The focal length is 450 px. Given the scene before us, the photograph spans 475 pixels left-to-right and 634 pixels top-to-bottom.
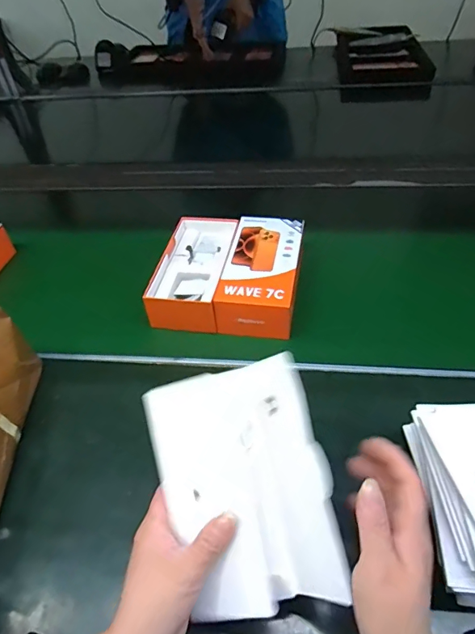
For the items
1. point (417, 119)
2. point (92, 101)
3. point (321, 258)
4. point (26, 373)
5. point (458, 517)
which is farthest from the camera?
point (92, 101)

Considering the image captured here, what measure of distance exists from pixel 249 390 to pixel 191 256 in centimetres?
33.0

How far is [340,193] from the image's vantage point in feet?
3.006

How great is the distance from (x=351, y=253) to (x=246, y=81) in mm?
917

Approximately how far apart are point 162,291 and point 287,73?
1.023 meters

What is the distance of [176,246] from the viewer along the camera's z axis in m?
0.649

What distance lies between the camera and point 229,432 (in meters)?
0.345

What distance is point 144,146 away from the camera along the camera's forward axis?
1361 millimetres

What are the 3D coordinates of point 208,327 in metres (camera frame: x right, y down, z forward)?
(-0.036, 0.013, 0.567)

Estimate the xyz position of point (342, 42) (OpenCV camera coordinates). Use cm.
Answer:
(31.4, -81.7, 135.1)

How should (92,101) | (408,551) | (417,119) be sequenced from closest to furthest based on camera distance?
1. (408,551)
2. (417,119)
3. (92,101)

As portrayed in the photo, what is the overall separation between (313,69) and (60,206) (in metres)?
0.858

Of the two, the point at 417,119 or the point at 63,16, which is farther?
the point at 63,16

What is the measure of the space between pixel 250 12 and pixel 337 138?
0.471m

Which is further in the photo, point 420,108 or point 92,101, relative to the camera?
point 92,101

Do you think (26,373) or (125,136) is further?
(125,136)

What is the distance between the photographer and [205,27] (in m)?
1.277

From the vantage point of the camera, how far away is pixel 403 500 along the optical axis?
29.5 centimetres

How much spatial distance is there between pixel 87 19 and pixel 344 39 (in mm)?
783

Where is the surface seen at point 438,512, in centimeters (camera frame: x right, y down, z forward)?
(15.4, 14.9, 34.7)

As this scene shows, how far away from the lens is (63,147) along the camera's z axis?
1.390m

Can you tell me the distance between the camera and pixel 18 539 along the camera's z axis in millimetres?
433

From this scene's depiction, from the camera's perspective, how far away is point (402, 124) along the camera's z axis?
1134 millimetres
